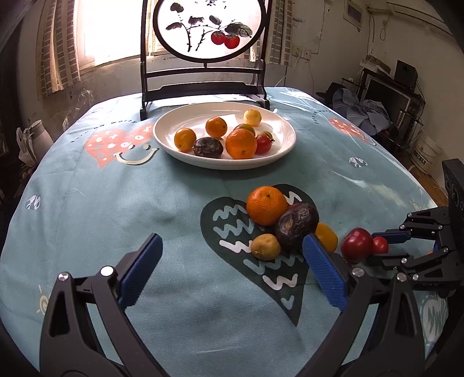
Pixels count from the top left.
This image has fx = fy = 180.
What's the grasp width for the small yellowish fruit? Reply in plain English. I'd estimate 2.7 cm.
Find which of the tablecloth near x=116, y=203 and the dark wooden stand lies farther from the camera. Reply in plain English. That would be the dark wooden stand.
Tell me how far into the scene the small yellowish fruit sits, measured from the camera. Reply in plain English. Somewhere near 15.2 cm.
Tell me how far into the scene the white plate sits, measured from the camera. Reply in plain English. Approximately 22.0 cm.
